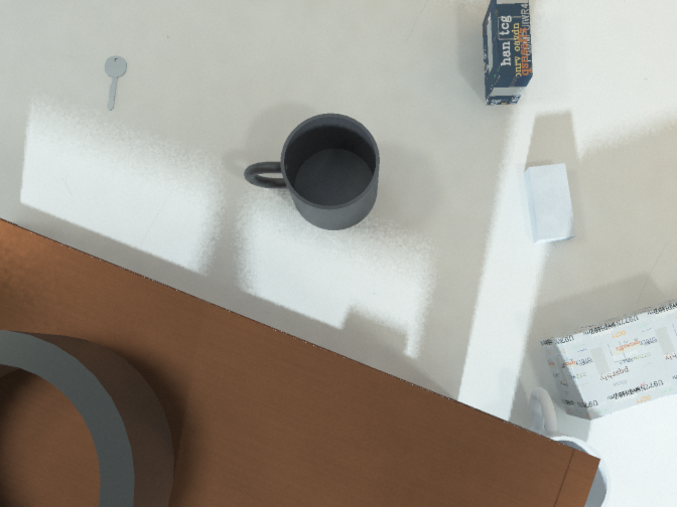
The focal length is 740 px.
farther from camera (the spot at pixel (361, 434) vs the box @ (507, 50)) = The box @ (507, 50).
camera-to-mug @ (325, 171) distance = 0.70 m.
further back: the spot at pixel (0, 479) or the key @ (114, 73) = The key @ (114, 73).
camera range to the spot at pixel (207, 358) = 0.28 m.
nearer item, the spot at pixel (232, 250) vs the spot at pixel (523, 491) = The spot at pixel (523, 491).
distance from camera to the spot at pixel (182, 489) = 0.27 m.
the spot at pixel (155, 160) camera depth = 0.71 m.
